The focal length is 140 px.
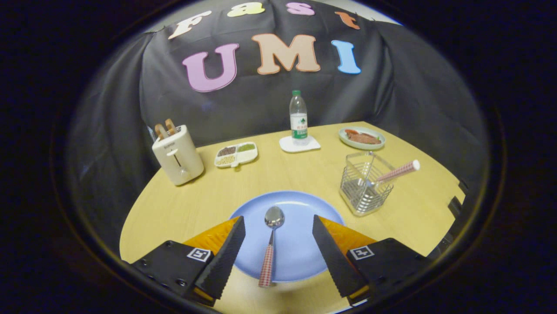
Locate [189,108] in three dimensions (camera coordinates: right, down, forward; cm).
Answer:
(-48.0, -32.5, 57.9)

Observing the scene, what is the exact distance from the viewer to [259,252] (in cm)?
18.6

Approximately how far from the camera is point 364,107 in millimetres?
731

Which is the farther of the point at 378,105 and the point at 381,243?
the point at 378,105

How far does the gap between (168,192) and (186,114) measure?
49.6cm

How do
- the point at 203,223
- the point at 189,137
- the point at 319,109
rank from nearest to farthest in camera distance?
the point at 203,223 < the point at 189,137 < the point at 319,109

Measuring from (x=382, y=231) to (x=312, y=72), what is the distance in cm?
79.6

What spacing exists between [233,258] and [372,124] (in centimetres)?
105.1

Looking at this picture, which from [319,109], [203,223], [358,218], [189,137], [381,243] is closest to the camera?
[381,243]

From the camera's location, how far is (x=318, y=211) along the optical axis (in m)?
0.247

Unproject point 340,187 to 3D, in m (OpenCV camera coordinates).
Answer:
(0.126, 0.061, 0.284)

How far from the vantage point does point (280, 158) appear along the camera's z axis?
463 mm

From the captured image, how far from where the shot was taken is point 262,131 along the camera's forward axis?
73.6 centimetres

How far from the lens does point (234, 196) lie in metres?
0.319

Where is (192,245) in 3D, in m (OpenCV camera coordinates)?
(-0.066, 0.070, 0.072)

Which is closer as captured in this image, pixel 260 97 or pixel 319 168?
pixel 319 168

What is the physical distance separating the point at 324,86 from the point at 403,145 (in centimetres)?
52.7

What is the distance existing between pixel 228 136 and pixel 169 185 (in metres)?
0.436

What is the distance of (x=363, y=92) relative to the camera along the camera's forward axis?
67.1cm

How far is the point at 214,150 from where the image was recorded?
589mm

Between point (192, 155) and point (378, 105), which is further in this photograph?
point (378, 105)

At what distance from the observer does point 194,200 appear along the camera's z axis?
31.1 cm

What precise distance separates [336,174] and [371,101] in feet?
2.436
